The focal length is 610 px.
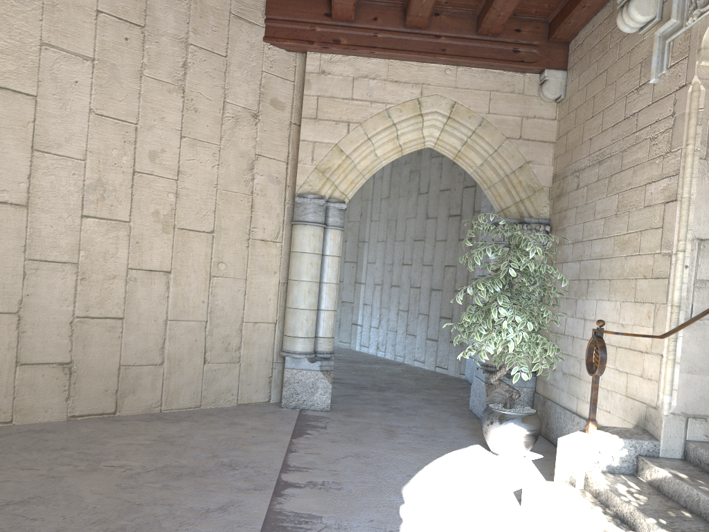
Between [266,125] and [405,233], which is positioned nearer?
[266,125]

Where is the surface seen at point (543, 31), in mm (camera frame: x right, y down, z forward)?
(1529, -2131, 4971)

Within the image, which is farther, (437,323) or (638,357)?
(437,323)

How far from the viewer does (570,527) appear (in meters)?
2.58

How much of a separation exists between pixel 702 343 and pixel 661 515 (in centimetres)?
102

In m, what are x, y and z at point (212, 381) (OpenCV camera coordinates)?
(-1.11, 0.68, 4.80)

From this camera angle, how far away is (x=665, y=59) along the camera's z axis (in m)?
3.39

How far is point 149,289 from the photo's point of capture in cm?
439

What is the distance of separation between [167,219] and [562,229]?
300 cm

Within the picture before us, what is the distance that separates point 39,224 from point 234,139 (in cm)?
160

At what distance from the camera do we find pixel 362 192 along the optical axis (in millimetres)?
10119

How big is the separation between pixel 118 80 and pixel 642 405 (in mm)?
3862

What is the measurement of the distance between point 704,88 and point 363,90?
266cm

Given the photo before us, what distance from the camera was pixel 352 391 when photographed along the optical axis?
6.10m

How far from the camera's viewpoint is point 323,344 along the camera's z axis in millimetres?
5195

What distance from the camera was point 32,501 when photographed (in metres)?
2.67

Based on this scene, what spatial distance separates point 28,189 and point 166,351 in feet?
4.72

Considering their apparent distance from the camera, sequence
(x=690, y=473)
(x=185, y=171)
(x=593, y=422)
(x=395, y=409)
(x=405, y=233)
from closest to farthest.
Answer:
(x=690, y=473), (x=593, y=422), (x=185, y=171), (x=395, y=409), (x=405, y=233)

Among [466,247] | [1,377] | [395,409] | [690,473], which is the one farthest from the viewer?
[466,247]

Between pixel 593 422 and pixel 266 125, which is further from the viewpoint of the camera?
pixel 266 125

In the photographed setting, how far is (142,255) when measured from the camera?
171 inches

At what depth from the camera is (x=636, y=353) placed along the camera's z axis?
347 cm

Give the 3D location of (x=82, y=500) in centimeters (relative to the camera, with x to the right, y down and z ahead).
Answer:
(-121, 91, 272)
